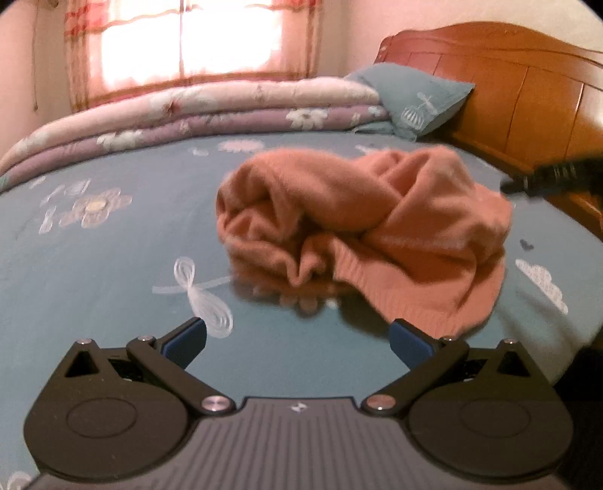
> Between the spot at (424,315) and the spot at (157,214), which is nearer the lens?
spot at (424,315)
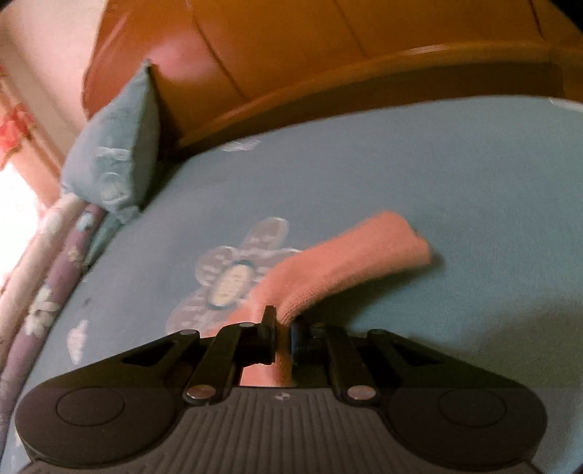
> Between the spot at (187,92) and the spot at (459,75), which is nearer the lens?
spot at (459,75)
